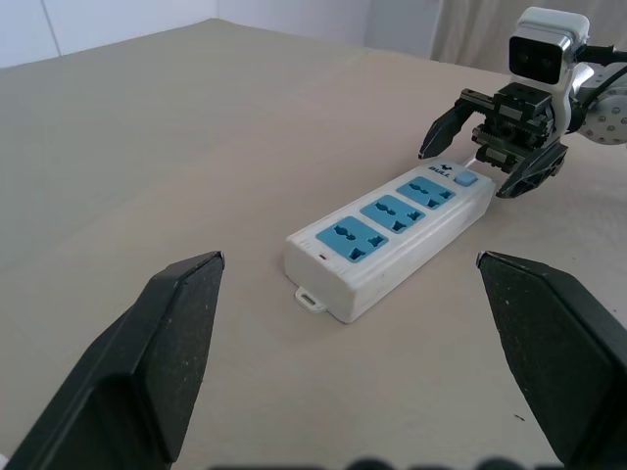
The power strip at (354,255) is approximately 66 mm in width.
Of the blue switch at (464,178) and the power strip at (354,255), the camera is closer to the power strip.
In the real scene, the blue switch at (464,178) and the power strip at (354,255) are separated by 133 mm, point to point.
